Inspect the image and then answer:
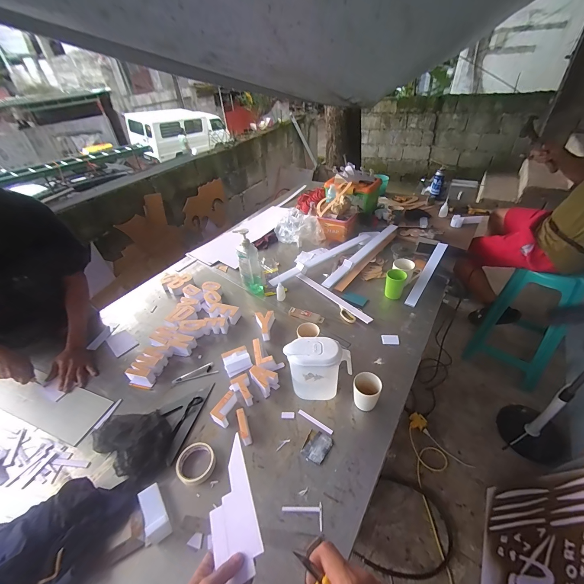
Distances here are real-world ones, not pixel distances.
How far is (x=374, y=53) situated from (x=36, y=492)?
7.484 feet

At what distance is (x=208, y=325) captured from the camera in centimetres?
108.8

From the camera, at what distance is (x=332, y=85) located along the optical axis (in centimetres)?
176.7

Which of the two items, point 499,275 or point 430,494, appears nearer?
point 430,494

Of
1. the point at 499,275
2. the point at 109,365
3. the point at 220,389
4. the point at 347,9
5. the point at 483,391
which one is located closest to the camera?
the point at 220,389

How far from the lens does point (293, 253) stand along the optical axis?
1.564 m

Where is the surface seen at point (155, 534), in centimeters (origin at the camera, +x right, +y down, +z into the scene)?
(-30.2, 53.4, 62.8)

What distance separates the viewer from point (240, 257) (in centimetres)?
117.9

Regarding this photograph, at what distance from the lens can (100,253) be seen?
6.160ft

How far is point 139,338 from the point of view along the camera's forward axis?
1.160m

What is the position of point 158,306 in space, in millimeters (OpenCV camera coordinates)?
(-590, 62, 1257)

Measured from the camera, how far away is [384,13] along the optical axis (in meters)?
1.232

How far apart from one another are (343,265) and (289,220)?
396mm

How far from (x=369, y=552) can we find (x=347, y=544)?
772mm

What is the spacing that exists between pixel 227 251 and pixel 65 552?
4.951ft

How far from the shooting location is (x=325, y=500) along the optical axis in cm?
65.0

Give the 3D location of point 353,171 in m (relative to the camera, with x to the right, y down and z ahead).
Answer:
(0.353, -0.693, 1.647)

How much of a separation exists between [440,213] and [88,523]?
189.6 centimetres

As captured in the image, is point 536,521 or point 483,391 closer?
point 536,521

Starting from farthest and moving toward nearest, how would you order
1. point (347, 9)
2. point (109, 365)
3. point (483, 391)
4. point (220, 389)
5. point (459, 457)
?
1. point (483, 391)
2. point (459, 457)
3. point (347, 9)
4. point (109, 365)
5. point (220, 389)

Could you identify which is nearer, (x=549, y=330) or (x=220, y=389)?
(x=220, y=389)

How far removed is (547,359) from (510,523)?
0.800 meters

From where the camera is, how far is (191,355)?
101.3 cm
